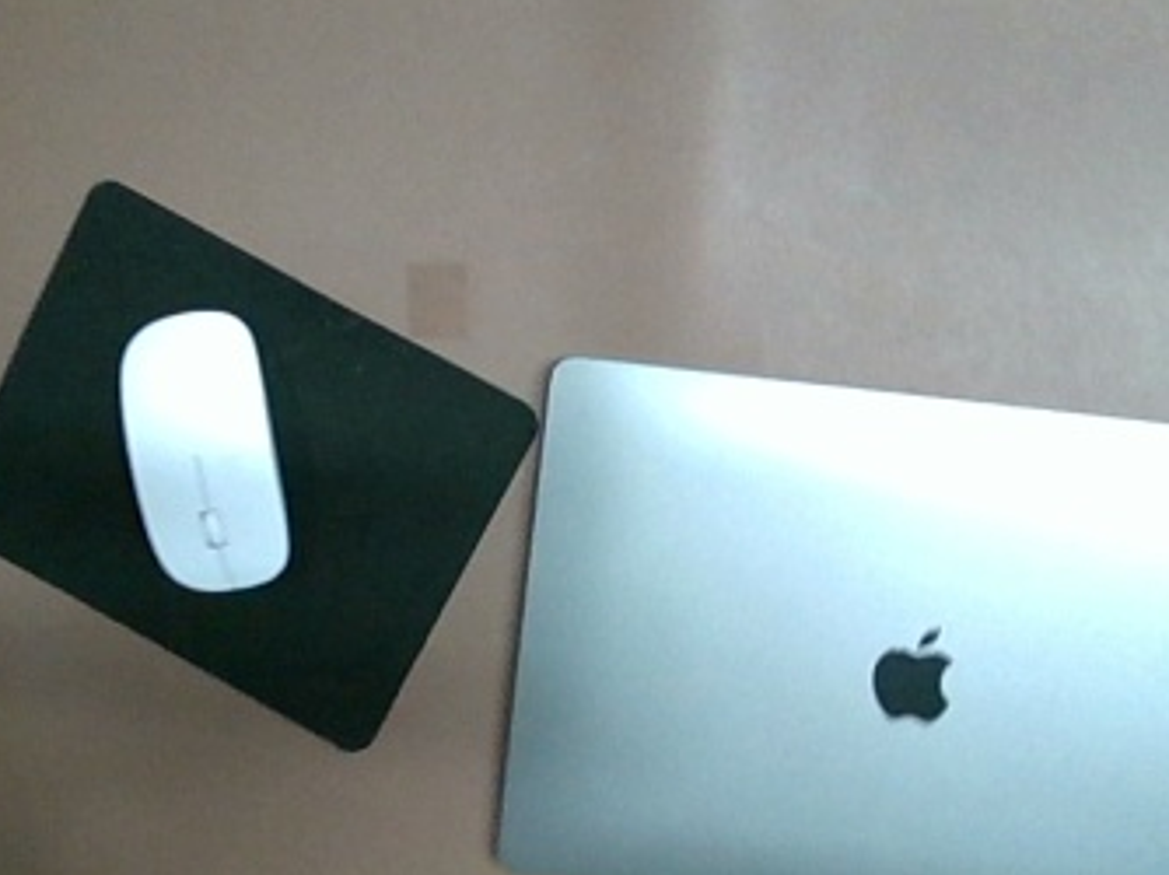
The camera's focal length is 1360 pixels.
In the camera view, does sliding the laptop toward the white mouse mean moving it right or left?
left
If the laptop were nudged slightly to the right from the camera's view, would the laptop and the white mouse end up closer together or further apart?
further apart
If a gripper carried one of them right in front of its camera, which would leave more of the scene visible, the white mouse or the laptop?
the white mouse
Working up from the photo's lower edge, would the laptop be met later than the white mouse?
no
